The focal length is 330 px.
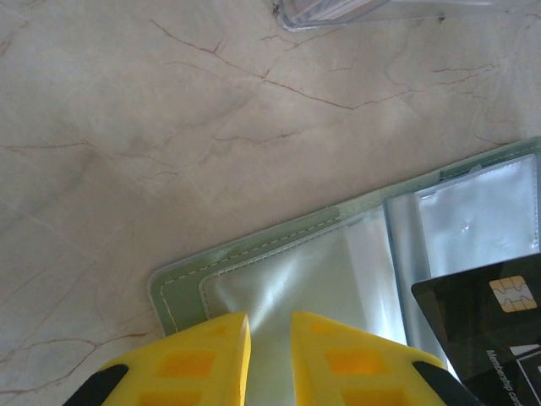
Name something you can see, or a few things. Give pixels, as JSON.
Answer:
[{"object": "thin dark card", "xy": [486, 326]}]

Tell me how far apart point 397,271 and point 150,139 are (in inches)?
3.57

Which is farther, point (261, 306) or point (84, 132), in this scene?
point (261, 306)

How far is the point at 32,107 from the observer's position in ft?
0.237

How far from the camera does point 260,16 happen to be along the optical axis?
0.089 meters

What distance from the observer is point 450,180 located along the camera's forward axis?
0.121 meters

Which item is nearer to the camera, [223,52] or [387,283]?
[223,52]

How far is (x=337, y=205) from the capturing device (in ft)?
0.345

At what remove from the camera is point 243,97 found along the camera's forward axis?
0.294 feet

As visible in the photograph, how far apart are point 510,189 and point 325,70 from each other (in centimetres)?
9.3

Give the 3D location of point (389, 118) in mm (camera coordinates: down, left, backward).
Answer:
(-28, -41, -109)

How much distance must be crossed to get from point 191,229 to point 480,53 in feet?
0.397

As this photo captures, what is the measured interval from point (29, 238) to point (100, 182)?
0.065 ft

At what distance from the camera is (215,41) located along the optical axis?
85mm

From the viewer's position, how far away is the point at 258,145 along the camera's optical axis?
3.65 inches

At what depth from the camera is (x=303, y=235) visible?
0.102 meters

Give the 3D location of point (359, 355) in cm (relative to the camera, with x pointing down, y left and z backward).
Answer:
(3.2, -2.0, -6.9)
